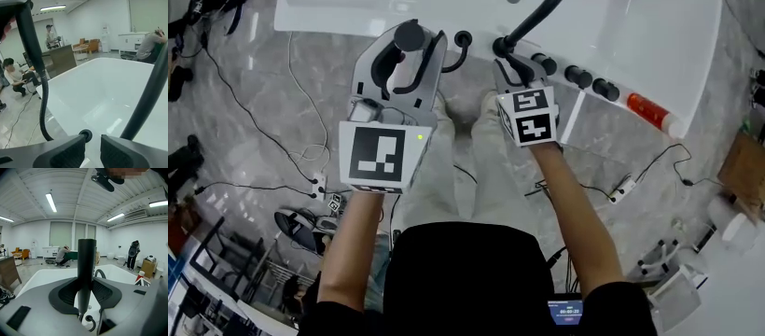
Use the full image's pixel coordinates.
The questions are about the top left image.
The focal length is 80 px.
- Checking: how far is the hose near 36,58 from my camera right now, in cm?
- about 16.7 centimeters
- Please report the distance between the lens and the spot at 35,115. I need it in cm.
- about 124.7 centimeters
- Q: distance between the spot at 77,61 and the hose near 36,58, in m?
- about 3.316 meters
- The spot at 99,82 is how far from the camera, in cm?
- about 93.1 centimeters
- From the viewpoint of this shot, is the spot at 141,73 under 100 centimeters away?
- yes
